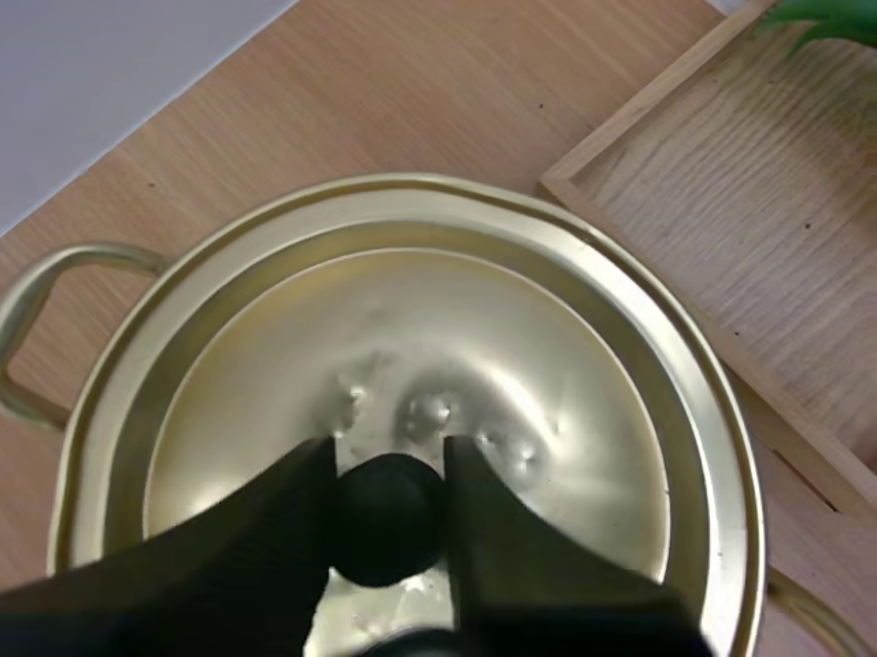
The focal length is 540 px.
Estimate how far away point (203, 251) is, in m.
0.140
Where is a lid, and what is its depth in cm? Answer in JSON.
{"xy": [388, 314], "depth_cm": 13.8}
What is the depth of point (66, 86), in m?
0.240
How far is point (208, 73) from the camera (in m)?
0.239
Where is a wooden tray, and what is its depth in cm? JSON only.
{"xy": [729, 174], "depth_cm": 20.7}
